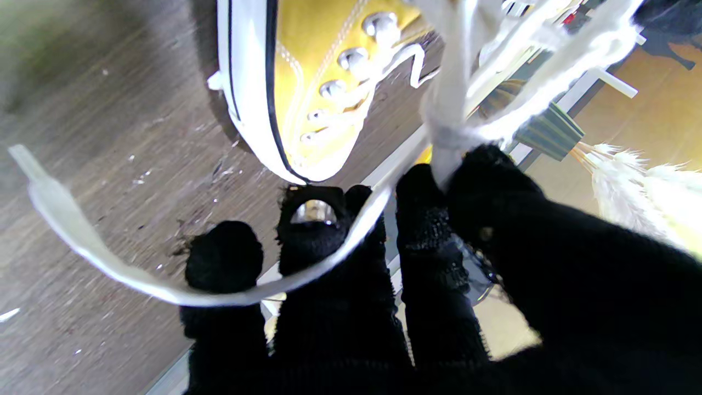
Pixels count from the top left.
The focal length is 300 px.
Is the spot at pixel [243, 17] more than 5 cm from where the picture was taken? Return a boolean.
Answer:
true
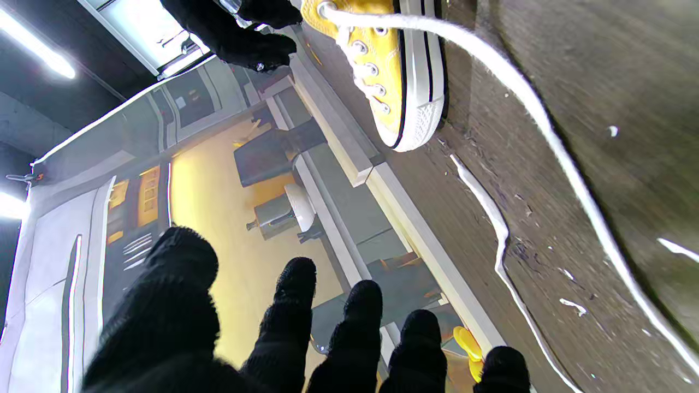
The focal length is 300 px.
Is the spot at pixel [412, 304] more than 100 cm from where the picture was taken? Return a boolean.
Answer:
false
